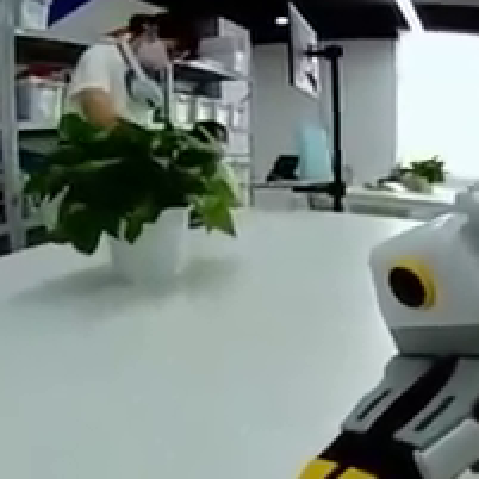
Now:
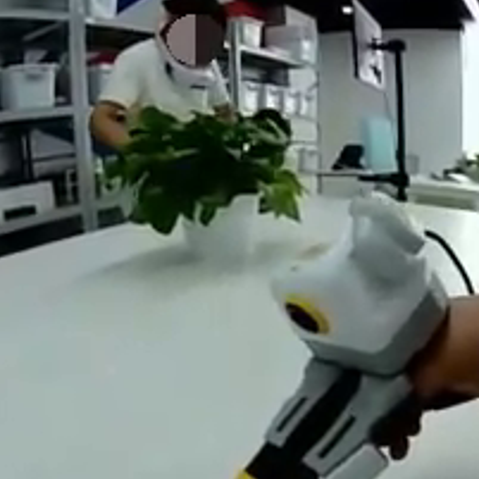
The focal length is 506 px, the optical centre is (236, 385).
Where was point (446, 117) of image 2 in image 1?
[380, 126]
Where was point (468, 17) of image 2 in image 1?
[404, 26]
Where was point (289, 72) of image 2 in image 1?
[221, 84]
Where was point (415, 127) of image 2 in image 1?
[350, 136]
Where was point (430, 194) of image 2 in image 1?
[364, 203]
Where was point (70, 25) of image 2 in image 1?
out of view
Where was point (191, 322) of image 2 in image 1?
[114, 355]
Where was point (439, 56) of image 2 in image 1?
[374, 64]
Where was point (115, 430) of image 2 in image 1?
out of view
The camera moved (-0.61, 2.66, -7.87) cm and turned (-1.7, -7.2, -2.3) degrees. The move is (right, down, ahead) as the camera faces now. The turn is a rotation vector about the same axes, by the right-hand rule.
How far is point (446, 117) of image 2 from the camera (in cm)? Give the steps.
In image 1: (380, 126)
Lens distortion: too large to triangulate
Depth by eye ≈ 455.8 cm
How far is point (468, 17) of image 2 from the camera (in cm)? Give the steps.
In image 1: (404, 26)
Lens distortion: too large to triangulate
Depth by eye ≈ 391.7 cm
